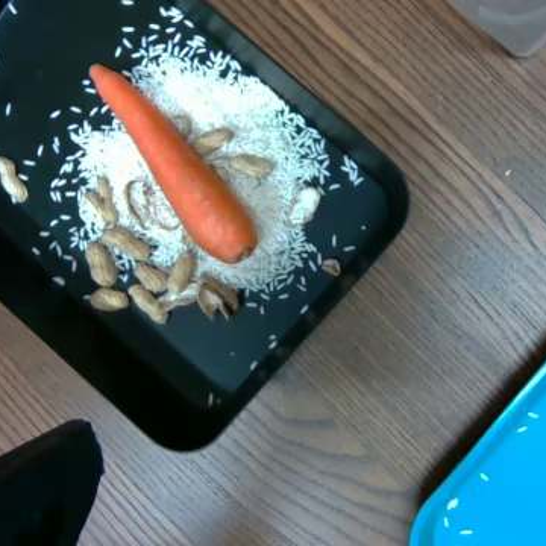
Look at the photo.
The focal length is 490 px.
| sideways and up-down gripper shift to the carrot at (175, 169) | Left: 79 millimeters, then up: 12 millimeters |
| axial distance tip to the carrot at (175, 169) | 169 millimeters |
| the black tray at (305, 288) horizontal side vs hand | Left |
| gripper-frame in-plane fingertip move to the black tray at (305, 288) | Left: 16 millimeters, then down: 55 millimeters |
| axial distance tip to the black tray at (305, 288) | 171 millimeters |
